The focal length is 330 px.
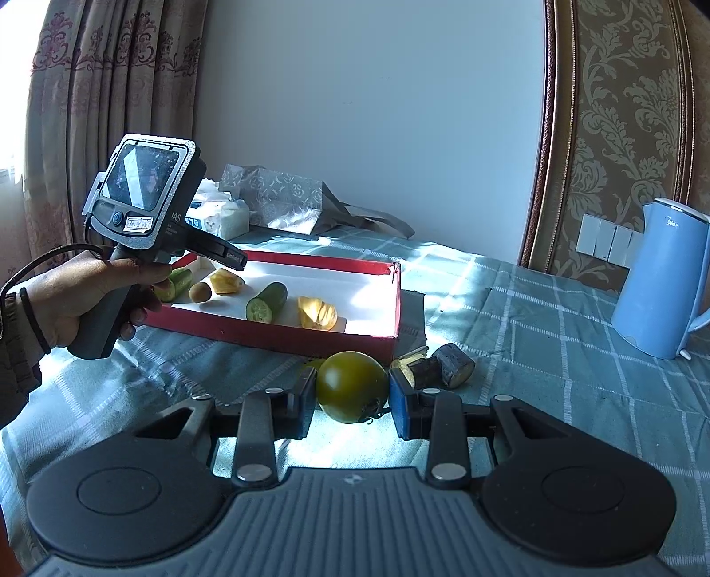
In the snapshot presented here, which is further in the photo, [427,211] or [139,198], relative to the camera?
[427,211]

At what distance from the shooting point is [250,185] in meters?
0.70

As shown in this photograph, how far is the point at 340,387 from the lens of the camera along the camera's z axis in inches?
4.83

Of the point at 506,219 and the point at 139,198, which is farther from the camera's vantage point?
the point at 506,219

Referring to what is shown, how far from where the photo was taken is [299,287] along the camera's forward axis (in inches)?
17.77

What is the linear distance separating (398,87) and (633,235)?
70.2 centimetres

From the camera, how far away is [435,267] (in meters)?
0.58

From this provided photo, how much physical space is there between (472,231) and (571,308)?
394 millimetres

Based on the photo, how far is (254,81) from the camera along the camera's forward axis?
37.67 inches

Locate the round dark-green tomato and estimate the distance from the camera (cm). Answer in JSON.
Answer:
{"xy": [353, 385], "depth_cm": 12.2}

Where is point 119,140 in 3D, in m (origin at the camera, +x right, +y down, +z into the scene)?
(-0.789, -0.526, 0.831)

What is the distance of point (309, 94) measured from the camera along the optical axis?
0.89m

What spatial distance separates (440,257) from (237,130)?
2.943 feet

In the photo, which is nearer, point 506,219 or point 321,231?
point 321,231

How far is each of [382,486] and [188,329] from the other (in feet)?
1.10

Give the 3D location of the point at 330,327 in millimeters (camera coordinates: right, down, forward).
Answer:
(-23, 34, 361)

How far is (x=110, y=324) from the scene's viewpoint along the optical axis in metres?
0.21

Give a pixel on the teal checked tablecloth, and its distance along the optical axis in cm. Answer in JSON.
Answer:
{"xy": [554, 364], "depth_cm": 33.3}

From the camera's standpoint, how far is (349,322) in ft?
1.26
